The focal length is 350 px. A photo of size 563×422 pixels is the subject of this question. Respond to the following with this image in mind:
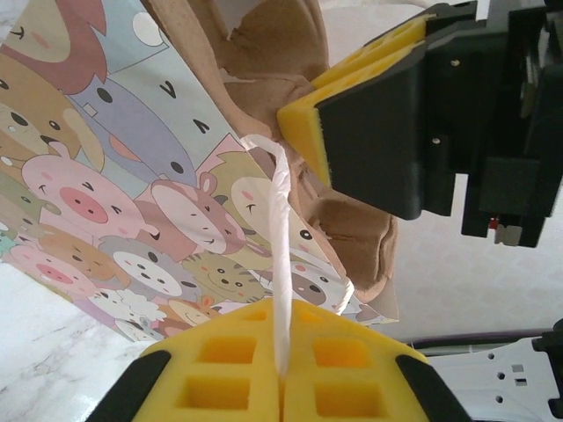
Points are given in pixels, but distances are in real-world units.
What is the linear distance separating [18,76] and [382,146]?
0.13 meters

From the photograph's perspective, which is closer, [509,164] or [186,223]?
[509,164]

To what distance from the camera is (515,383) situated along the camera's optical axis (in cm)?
27.8

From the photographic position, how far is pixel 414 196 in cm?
12.4

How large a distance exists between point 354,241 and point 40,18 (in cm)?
17.3

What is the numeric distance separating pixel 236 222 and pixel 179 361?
88mm

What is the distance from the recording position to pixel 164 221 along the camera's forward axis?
0.16 m

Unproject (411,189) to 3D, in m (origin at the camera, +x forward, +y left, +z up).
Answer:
(0.122, -0.046, 0.007)

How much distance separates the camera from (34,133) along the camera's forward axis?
0.455 ft

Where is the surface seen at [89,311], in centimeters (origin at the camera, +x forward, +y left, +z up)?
(30.6, 17.1, -9.1)

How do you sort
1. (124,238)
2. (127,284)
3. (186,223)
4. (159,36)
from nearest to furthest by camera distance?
(159,36), (186,223), (124,238), (127,284)

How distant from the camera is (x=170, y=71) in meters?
0.10

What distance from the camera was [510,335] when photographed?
66.3cm

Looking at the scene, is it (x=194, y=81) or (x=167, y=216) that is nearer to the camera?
(x=194, y=81)

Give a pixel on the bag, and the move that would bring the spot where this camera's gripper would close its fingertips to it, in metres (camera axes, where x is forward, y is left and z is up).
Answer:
(106, 202), offset (0.070, 0.085, 0.033)

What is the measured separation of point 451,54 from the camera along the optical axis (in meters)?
0.09

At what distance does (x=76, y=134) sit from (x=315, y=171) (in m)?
0.10

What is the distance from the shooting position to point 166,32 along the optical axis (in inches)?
3.53
